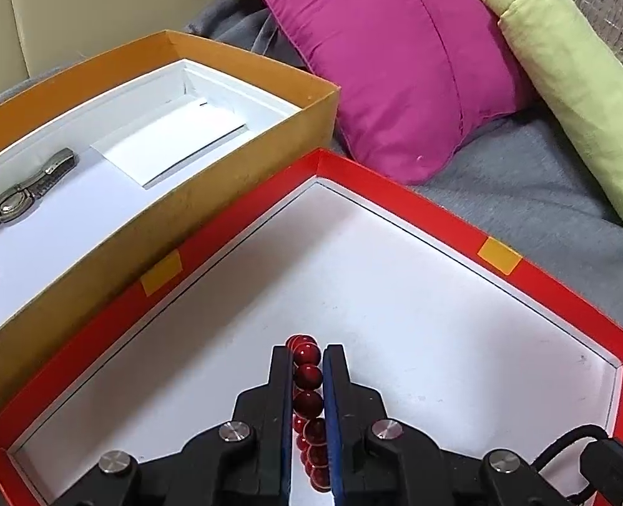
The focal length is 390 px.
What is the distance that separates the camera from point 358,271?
22.1 centimetres

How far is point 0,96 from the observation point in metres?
0.211

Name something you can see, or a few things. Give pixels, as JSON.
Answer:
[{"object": "red bracelet", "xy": [307, 405]}]

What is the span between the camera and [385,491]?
0.213 feet

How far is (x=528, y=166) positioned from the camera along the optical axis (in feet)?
1.133

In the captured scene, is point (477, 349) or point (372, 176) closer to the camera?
point (477, 349)

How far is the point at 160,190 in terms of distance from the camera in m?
0.237

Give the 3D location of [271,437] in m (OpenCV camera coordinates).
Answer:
(-0.009, 0.040, 0.077)

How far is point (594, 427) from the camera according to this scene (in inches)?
4.88

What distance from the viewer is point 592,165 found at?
30.9 centimetres

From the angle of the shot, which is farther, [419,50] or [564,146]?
[564,146]

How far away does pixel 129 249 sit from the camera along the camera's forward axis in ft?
0.515

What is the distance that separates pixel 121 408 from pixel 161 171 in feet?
0.532

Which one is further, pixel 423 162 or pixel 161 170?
pixel 423 162

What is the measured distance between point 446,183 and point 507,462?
26.6 cm

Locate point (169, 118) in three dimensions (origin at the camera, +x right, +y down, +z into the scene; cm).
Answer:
(-11.6, -11.1, 28.6)

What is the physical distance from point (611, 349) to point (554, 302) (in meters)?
0.057

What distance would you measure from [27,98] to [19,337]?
21.1 centimetres
